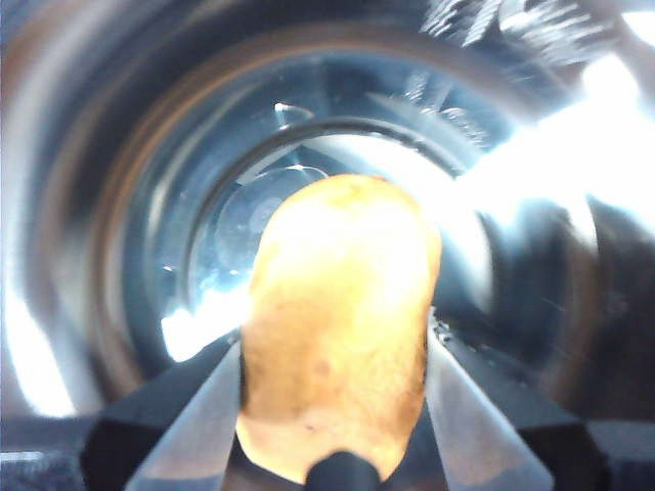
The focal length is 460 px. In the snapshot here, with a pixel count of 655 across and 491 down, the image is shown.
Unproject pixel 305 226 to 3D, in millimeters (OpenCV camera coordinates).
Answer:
(-8, -5, 119)

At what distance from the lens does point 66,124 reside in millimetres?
138

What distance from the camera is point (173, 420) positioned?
0.085 metres

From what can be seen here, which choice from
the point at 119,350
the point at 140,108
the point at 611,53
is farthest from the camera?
the point at 119,350

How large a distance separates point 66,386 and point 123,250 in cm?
5.1

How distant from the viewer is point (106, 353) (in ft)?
0.571

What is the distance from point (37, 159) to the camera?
0.136 meters

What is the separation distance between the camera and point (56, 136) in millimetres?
138

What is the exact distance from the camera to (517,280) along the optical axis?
18.7 centimetres

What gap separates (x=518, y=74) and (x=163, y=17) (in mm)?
111

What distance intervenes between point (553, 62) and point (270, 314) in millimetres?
113

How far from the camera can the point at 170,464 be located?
0.083m

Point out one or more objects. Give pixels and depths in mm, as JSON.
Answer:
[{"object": "potato", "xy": [338, 327], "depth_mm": 112}]

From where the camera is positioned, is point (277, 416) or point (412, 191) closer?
point (277, 416)

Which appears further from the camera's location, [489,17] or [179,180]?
[179,180]

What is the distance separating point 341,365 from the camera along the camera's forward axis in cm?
11.1

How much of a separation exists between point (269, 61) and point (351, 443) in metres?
0.129

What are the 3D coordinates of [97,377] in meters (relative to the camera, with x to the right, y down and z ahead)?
(-0.086, 0.049, 0.168)
